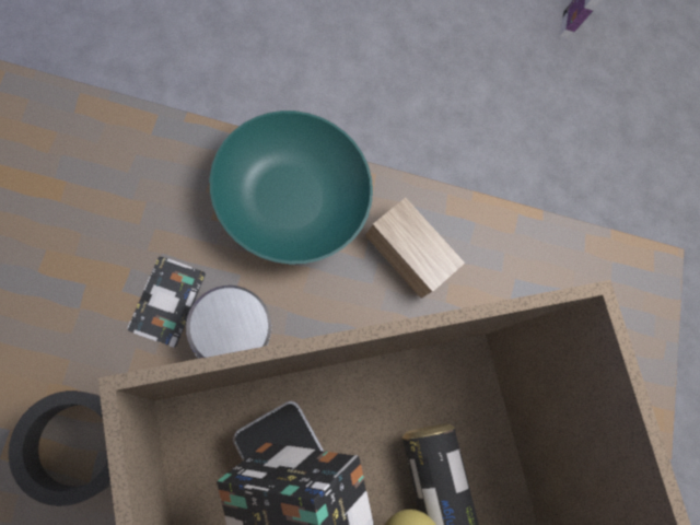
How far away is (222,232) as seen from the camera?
0.651 meters

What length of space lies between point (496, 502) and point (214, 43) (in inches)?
59.93

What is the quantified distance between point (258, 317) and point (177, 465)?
0.538 ft

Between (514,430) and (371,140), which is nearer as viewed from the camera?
(514,430)

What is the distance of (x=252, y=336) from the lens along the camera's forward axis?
592 millimetres

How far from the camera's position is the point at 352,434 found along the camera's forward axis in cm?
61.8

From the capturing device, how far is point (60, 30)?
1.653 metres

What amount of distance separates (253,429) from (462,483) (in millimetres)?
205

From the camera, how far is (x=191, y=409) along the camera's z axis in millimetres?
593

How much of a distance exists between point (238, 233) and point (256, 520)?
0.956ft

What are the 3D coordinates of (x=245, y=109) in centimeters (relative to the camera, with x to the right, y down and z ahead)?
(-30.0, -43.7, 170.1)

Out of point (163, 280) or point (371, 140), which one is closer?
point (163, 280)

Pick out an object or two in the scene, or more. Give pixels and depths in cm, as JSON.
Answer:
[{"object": "can", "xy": [228, 322], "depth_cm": 59.1}, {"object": "card", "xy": [166, 301], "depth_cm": 62.0}, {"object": "block", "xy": [413, 248], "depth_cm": 64.7}, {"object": "bowl", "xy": [291, 187], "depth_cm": 67.6}]

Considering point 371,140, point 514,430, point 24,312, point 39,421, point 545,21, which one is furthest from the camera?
point 545,21

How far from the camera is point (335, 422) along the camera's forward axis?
0.618 m

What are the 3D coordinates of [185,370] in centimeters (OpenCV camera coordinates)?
(-11.0, 7.2, 39.4)

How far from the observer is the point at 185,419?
1.934ft

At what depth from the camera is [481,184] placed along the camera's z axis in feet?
5.858
